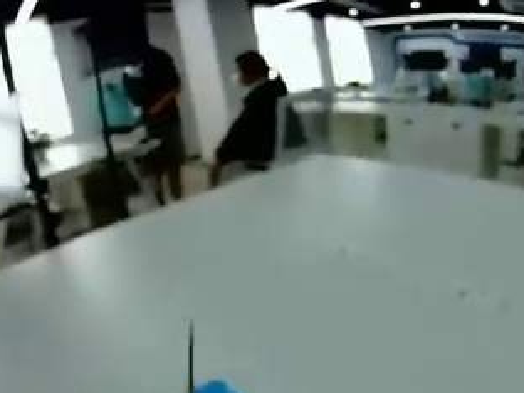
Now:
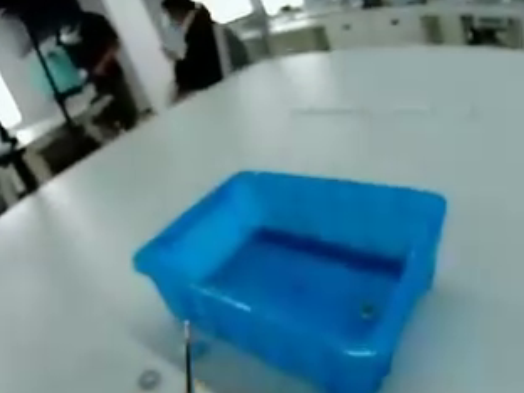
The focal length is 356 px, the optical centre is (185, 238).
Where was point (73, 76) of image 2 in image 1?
[126, 112]
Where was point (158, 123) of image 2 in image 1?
[191, 207]
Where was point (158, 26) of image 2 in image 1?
[226, 76]
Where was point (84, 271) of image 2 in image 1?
[57, 391]
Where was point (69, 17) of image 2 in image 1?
[133, 54]
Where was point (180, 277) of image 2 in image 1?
out of view
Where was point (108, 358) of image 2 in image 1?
out of view
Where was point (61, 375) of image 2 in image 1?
out of view
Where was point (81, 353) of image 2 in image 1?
out of view
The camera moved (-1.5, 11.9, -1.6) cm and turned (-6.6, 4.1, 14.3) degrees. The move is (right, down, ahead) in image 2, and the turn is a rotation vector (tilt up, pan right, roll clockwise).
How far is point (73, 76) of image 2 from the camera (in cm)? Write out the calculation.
Same point in image 1: (126, 112)
Lens distortion: too large to triangulate
Depth by eye ≈ 166.8 cm
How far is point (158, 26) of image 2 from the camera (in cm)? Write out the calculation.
Same point in image 1: (226, 76)
Lens distortion: too large to triangulate
Depth by eye ≈ 328.5 cm
